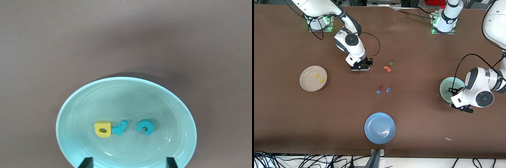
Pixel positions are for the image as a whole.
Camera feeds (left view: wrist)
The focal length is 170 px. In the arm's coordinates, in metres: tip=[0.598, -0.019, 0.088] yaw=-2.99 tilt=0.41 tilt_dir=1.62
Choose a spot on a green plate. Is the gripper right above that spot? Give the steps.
Green plate: at (130, 98)
Spot straight below the gripper: (135, 115)
Offset right in the picture ≈ -0.006 m
Offset up in the picture ≈ 0.027 m
Picture right, in the arm's axes = (cos(yaw), sin(yaw)) = (cos(-2.99), sin(-2.99)) = (-0.989, -0.151)
Picture up, in the arm's axes = (-sin(yaw), cos(yaw)) = (0.151, -0.989)
Move = offset right × picture right + offset up × picture up = -0.006 × (-0.989, -0.151) + 0.027 × (0.151, -0.989) = (0.010, -0.026) m
New position = tip + move = (0.598, -0.019) + (0.010, -0.026) = (0.608, -0.045) m
Length of the move = √(0.010² + (-0.026)²) = 0.028 m
Lined up (within 0.02 m)? 0.028 ≥ 0.02, so no
